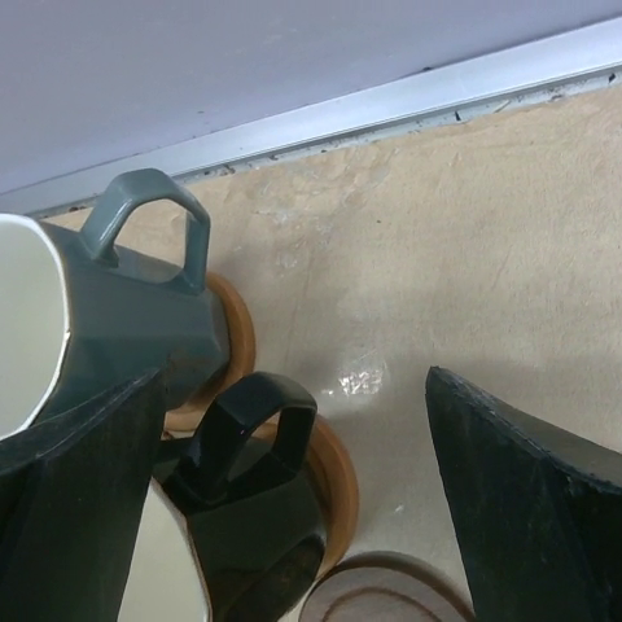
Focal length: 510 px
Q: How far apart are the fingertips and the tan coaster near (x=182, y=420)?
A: 0.147 m
